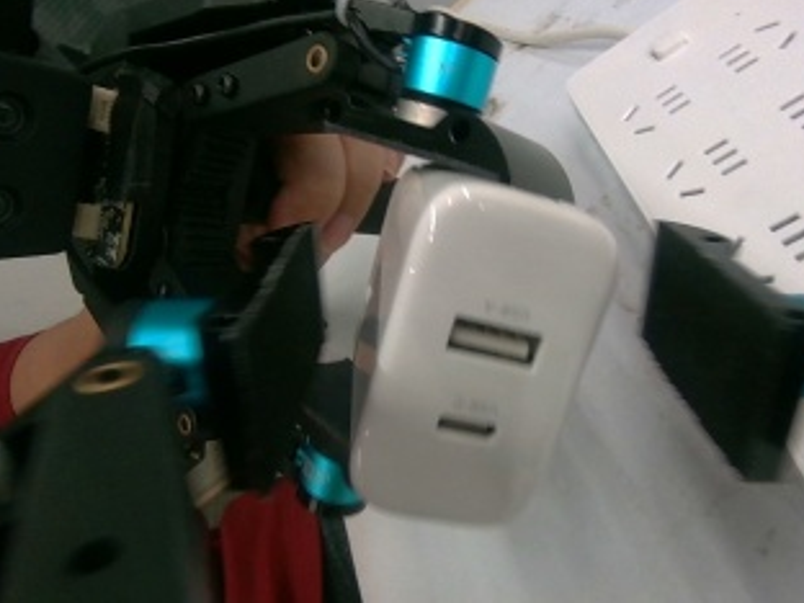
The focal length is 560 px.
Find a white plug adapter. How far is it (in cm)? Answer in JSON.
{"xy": [496, 258], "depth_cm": 7.0}
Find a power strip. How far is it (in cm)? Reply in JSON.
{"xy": [792, 137], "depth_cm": 16.8}
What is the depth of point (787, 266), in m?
0.146
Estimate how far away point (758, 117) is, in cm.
18.1
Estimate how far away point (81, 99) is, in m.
0.130
